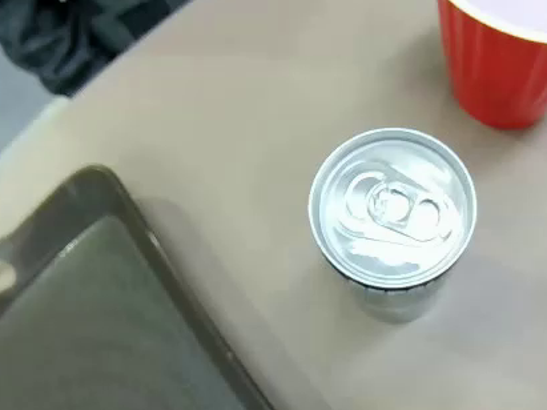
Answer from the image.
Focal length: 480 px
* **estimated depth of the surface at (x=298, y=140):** 0.282 m
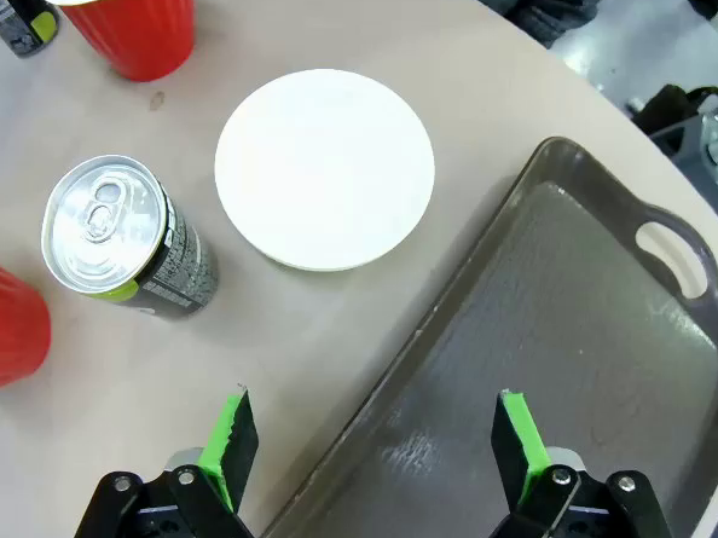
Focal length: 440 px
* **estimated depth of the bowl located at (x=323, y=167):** 0.224 m
